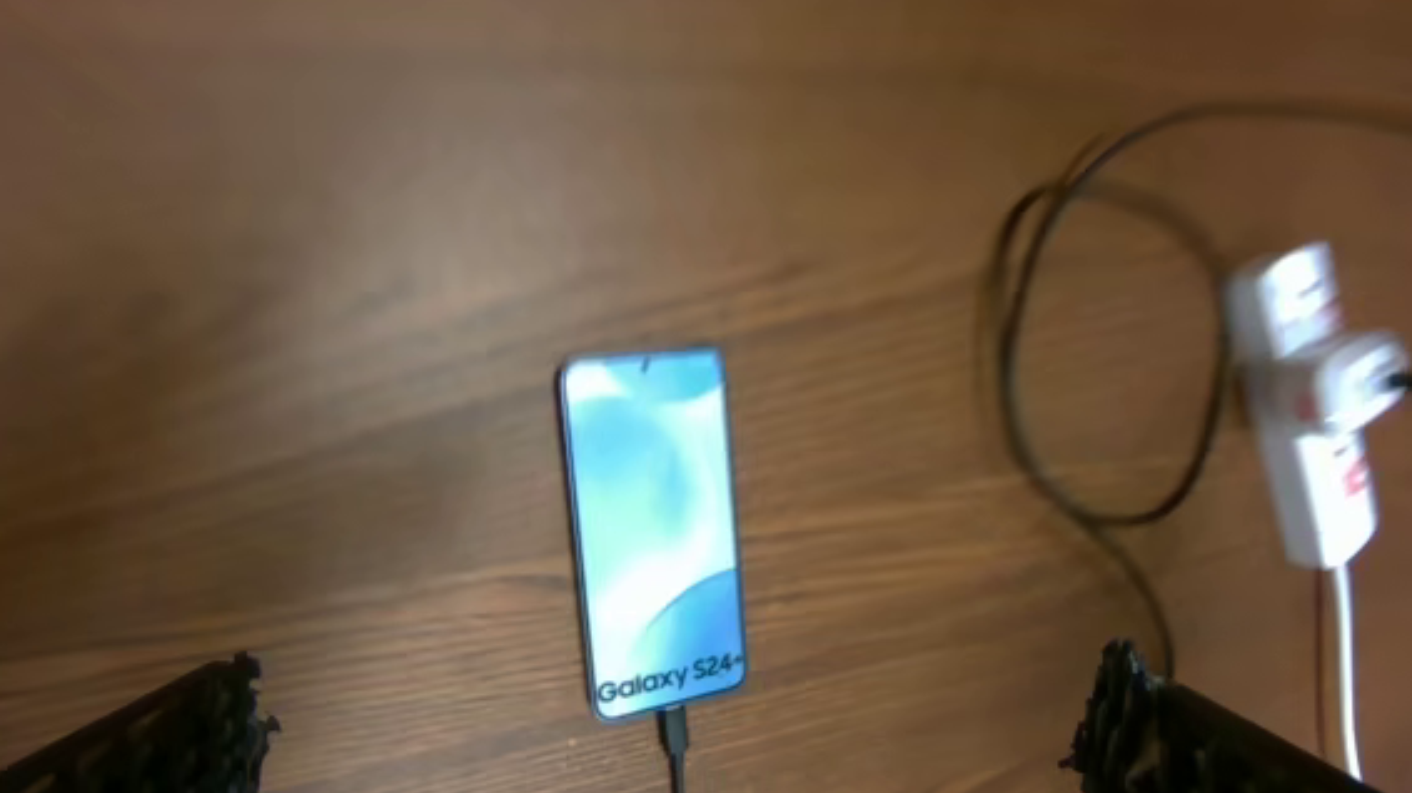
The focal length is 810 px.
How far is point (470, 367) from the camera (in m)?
0.331
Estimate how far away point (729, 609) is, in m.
0.371
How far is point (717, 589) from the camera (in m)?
0.369
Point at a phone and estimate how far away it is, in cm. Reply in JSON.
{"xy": [637, 397], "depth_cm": 34.9}
